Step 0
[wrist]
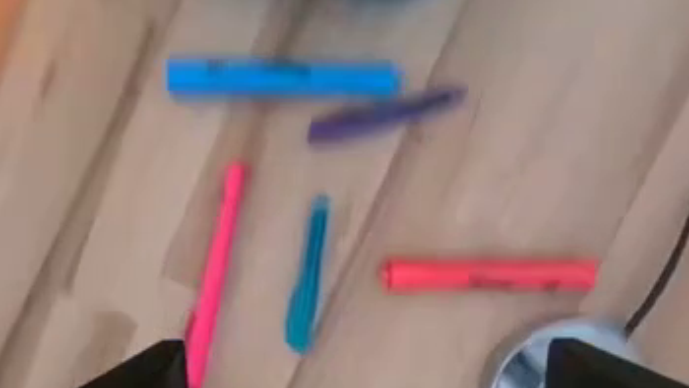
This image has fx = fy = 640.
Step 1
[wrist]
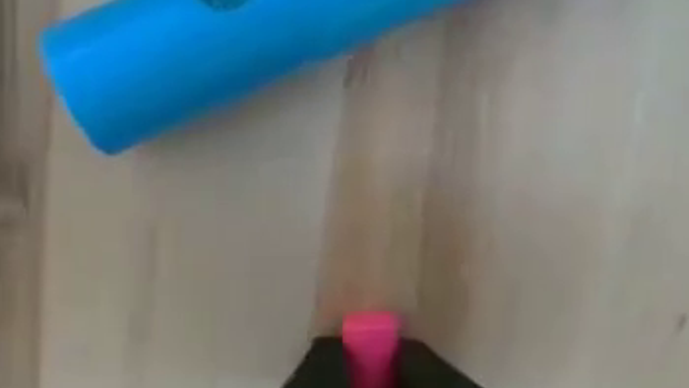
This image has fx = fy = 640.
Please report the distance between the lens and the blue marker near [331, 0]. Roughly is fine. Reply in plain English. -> In this image, the depth of the blue marker near [331, 0] is roughly 0.08 m.
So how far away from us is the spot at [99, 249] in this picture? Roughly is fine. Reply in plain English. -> The spot at [99, 249] has a depth from the camera of 0.09 m.
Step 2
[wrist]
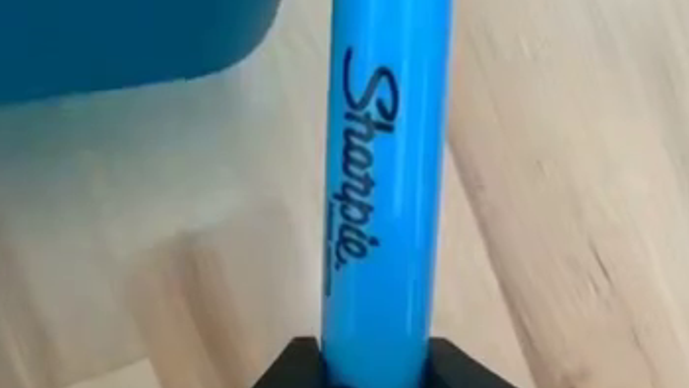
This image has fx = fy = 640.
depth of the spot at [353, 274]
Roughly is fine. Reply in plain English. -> The spot at [353, 274] appears at a camera distance of 0.09 m.
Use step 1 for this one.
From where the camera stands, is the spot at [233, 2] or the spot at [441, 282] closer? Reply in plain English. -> Comparing the spot at [233, 2] and the spot at [441, 282], the smaller distance from the camera belongs to the spot at [233, 2].
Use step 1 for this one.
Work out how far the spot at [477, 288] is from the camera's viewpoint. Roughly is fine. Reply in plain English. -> By my estimate, the spot at [477, 288] is 0.10 m from the camera.
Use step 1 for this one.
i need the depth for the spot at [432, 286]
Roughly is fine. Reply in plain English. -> From the lens, the spot at [432, 286] is about 0.10 m away.
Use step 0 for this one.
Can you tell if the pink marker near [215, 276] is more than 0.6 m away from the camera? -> No
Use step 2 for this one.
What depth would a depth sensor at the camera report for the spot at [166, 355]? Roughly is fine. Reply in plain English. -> The spot at [166, 355] is at a depth of 0.15 m.
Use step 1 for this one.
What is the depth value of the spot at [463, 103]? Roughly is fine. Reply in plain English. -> By my estimate, the spot at [463, 103] is 0.10 m from the camera.
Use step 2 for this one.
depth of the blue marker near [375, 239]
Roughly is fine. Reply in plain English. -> The blue marker near [375, 239] lies at roughly 0.09 m from the camera.
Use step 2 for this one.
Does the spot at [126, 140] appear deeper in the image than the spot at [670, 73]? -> No
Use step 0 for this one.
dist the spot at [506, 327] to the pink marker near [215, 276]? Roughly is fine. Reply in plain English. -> The distance of the spot at [506, 327] from the pink marker near [215, 276] is about 0.17 m.
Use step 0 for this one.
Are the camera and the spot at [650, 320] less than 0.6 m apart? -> Yes
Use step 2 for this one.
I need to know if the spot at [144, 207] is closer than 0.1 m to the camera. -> No
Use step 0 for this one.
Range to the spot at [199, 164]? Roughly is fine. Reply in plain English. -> The spot at [199, 164] sits 0.35 m from the camera.
